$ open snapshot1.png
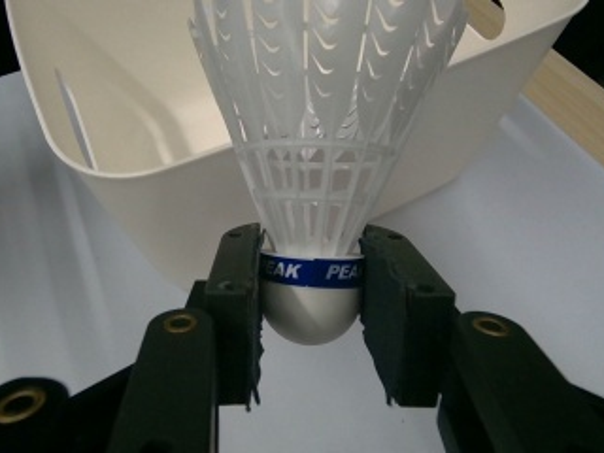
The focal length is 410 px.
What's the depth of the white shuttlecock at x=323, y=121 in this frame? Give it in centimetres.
6.8cm
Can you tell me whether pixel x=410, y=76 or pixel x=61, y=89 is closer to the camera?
Pixel x=410, y=76
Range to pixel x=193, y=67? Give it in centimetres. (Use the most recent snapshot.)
31.9cm
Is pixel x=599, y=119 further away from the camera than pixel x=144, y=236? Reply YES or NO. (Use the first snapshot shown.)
YES
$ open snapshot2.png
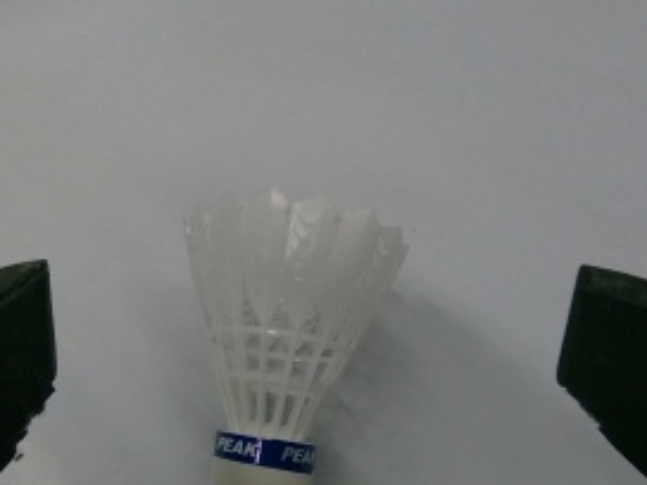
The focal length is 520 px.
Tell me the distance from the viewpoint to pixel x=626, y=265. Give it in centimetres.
19.1cm
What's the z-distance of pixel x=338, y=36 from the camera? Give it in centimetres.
25.7cm
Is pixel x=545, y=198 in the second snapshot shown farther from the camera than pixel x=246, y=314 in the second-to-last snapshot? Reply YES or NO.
YES
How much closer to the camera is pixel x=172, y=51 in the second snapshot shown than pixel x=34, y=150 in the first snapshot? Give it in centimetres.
8.1cm
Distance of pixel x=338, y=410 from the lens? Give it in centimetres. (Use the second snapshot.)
15.3cm
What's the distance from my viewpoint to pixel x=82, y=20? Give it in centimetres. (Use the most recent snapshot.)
25.2cm
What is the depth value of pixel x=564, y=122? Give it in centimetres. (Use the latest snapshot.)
23.0cm
